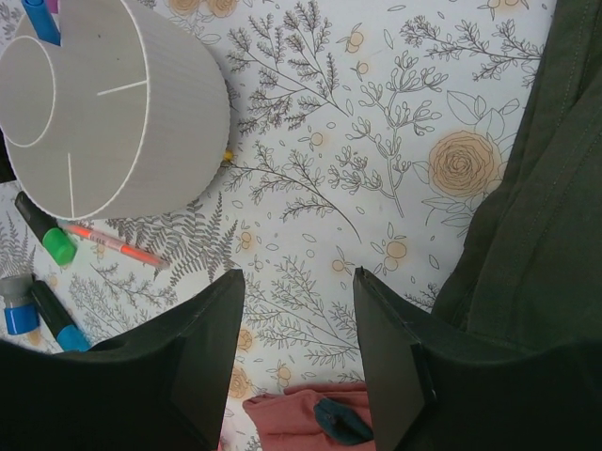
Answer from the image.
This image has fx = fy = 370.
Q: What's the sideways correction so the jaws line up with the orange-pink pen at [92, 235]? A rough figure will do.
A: 21 centimeters left
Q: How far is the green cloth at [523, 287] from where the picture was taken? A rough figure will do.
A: 18 centimeters
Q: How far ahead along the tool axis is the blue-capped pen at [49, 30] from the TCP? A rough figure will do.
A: 16 centimeters
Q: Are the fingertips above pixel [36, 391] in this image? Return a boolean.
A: true
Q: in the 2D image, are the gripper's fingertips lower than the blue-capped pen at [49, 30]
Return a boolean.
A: true
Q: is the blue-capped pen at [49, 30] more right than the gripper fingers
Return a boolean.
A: false
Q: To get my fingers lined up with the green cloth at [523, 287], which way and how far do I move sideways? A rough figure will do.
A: 11 centimeters right
